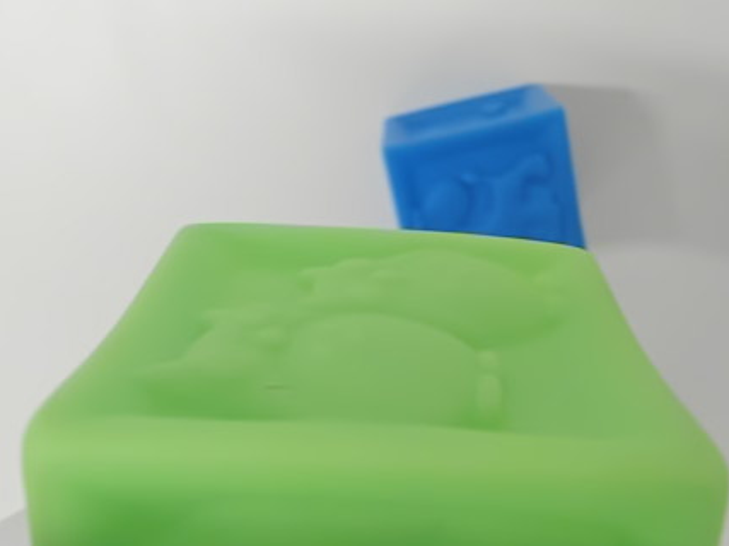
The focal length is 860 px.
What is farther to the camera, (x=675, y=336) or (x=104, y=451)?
(x=675, y=336)

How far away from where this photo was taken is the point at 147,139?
30.5cm

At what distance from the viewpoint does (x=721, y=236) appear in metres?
0.31

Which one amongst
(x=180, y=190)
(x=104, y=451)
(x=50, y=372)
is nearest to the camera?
(x=104, y=451)

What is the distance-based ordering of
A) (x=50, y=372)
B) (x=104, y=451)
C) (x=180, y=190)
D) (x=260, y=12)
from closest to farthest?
(x=104, y=451)
(x=260, y=12)
(x=180, y=190)
(x=50, y=372)

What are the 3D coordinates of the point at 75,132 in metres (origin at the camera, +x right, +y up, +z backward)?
(-0.101, 0.050, -0.305)

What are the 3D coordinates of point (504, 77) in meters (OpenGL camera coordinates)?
(0.048, 0.068, -0.295)

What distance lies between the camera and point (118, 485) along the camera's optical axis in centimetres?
7.5

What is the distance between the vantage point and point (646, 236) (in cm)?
31.1

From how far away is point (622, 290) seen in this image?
319 millimetres

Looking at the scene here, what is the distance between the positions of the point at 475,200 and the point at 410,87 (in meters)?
0.06

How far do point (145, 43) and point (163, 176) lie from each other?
0.05 meters

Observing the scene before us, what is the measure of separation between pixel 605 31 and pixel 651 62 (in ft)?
0.06

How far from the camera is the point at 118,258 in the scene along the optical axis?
12.59 inches

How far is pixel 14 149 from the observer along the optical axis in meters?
0.31

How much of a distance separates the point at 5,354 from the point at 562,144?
0.722 feet

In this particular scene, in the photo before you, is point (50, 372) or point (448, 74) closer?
point (448, 74)

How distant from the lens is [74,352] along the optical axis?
33.2cm

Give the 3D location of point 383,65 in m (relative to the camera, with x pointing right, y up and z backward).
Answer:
(0.006, 0.072, -0.295)

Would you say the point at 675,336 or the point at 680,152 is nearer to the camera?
the point at 680,152

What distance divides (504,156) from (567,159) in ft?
0.06

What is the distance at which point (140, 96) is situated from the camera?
301 mm

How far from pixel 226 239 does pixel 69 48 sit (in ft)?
0.72
